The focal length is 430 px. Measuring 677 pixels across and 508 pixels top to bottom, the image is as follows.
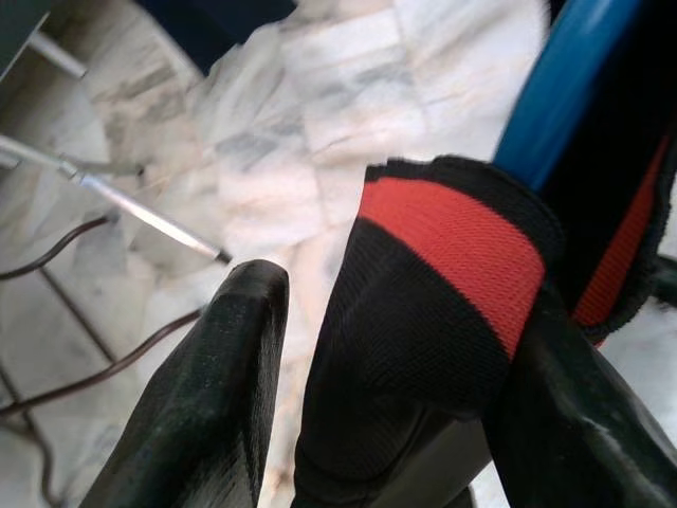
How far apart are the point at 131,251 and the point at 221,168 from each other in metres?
0.334

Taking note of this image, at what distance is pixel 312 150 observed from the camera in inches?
39.58

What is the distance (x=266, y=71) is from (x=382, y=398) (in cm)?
117.6

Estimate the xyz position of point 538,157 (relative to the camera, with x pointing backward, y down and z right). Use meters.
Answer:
(-0.072, -0.016, 0.033)

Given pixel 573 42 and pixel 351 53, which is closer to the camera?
pixel 573 42

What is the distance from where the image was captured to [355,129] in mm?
979

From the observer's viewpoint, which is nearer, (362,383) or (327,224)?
(362,383)

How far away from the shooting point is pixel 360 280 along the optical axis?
75 mm

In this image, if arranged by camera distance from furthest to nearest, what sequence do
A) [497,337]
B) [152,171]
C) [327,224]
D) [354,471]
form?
[152,171]
[327,224]
[354,471]
[497,337]

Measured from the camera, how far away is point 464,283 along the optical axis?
0.064m

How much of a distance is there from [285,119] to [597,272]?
1046mm

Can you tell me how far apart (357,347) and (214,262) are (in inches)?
39.58

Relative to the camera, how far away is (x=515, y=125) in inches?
2.92

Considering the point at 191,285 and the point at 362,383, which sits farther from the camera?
the point at 191,285

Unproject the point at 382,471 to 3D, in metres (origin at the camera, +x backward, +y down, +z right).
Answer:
(-0.094, 0.048, 0.009)

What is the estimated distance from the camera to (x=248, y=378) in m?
0.062

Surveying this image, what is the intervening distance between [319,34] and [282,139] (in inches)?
11.53

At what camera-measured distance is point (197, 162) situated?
113.2cm

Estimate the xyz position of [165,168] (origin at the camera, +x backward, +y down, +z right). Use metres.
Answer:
(-1.174, -0.230, -0.488)

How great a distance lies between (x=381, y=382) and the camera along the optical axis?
0.224ft

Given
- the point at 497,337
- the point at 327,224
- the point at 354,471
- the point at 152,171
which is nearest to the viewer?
the point at 497,337

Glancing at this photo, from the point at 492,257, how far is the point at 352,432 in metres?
0.044

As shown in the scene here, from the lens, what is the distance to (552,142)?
72 millimetres
